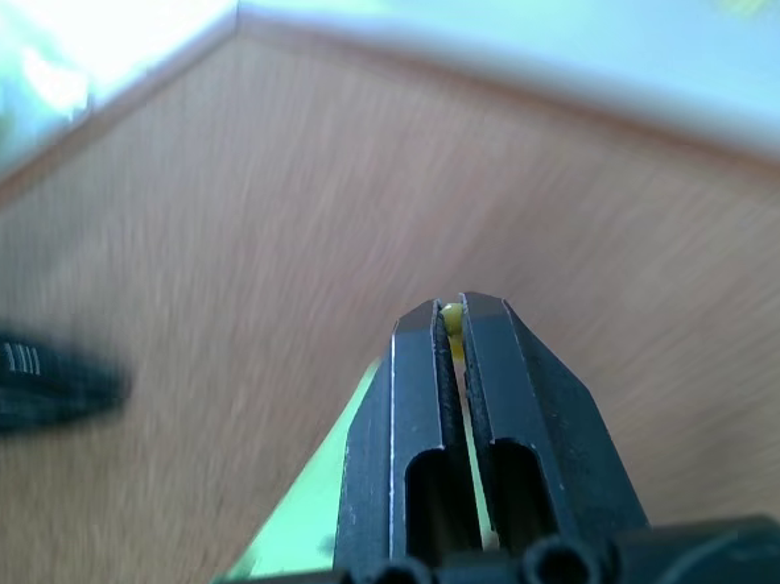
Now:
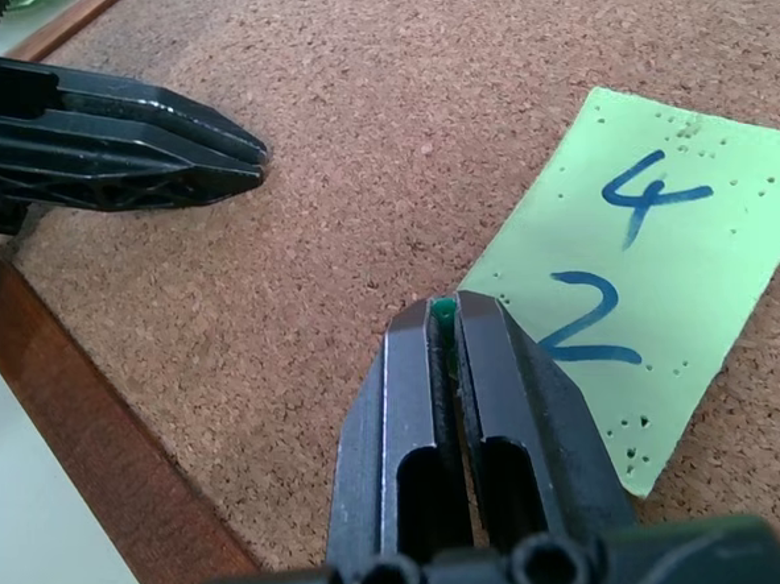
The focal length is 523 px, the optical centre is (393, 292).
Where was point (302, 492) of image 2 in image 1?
out of view
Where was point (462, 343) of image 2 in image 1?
on the gripper
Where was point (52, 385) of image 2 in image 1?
out of view
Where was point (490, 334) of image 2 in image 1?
on the gripper
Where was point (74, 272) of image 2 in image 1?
out of view
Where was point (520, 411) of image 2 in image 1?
on the gripper
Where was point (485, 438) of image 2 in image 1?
on the gripper
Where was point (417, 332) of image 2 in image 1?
on the gripper
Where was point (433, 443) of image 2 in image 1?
on the gripper
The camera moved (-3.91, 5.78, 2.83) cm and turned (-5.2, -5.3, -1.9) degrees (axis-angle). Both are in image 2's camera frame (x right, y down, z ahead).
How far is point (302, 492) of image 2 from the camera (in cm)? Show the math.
In image 1: out of view, so can't triangulate
Estimated depth: about 10.7 cm
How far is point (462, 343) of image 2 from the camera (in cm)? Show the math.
In image 1: it moves with the camera, so can't triangulate
Estimated depth: about 8.3 cm
